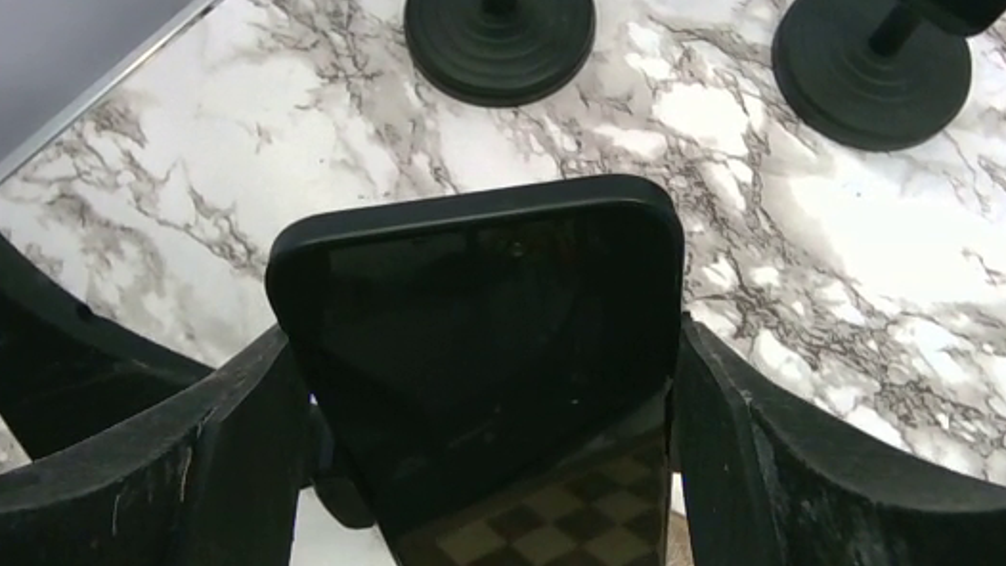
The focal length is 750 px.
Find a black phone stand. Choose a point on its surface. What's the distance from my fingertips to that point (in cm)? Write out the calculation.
Where the fingertips would meet: pixel (496, 340), depth ≈ 14.9 cm
Black phone stand: pixel (873, 75), depth ≈ 41.7 cm
Forward = object depth - fingertip depth = 41.7 - 14.9 = 26.8 cm
Right of the fingertips ≈ 19.9 cm
Down from the fingertips ≈ -11.2 cm
Distance = √(forward² + right² + down²) = √(26.8² + 19.9² + (-11.2)²) = 35.2 cm
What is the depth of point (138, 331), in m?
0.39
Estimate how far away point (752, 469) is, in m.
0.09
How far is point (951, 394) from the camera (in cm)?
38.0
